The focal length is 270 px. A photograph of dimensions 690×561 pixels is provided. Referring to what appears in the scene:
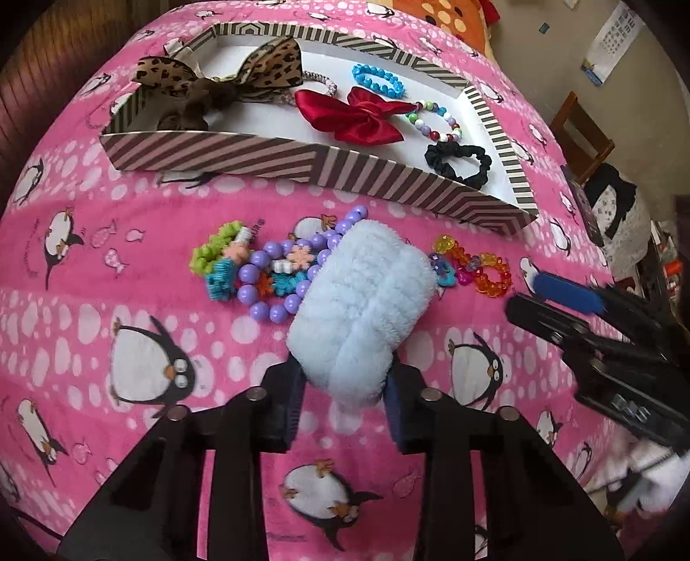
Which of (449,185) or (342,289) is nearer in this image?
(342,289)

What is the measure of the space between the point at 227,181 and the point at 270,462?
163 mm

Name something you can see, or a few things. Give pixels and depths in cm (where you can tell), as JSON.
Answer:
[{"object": "red bow", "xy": [354, 114], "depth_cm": 16.4}, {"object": "black scrunchie", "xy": [457, 160], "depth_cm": 21.7}, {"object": "light blue fluffy band", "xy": [362, 297]}, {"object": "wooden chair", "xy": [578, 129]}, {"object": "purple bead bracelet", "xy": [258, 276]}, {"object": "striped box", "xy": [302, 160], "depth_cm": 13.9}]

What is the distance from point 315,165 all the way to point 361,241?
65 mm

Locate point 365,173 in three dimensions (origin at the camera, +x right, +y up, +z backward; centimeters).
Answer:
(1.4, 6.5, -14.9)

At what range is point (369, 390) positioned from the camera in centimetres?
9.6

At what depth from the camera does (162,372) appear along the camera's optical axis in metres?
0.11

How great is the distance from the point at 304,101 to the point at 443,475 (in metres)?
0.21

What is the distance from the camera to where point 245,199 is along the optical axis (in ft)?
0.49

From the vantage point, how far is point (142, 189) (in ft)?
0.43

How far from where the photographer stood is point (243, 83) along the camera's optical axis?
0.16 metres

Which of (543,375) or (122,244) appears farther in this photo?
(543,375)

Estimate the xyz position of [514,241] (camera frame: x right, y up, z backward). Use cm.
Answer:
(16.0, 3.8, -20.7)

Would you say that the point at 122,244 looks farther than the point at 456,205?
No

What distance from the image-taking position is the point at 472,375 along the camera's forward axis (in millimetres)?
151

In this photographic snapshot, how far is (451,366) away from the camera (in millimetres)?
149

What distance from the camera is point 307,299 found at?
10.7 centimetres

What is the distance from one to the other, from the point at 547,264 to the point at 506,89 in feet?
1.34
